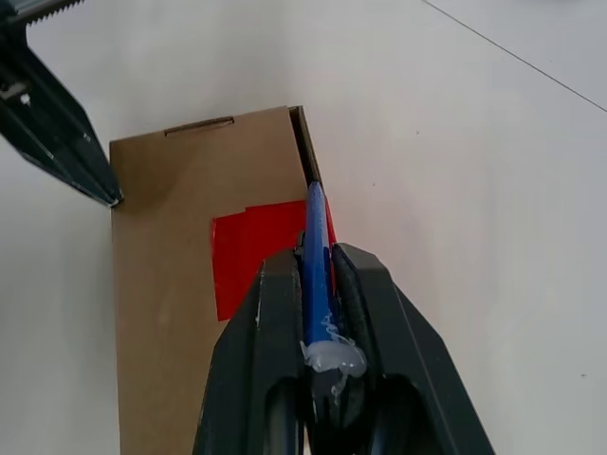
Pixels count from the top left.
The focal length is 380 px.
quick check: pixel x=193, y=280 or pixel x=354, y=144 closer to cam? Pixel x=193, y=280.
Is pixel x=362, y=326 less than 9 centimeters away from where the picture was taken? (Y/N) Y.
Range to pixel x=381, y=319? 6.4 centimeters.
What depth would a depth sensor at the camera report for pixel x=321, y=418? 5.9 centimeters.
Measure pixel x=381, y=319 to pixel x=354, y=144, straight line. 17.9 centimeters.
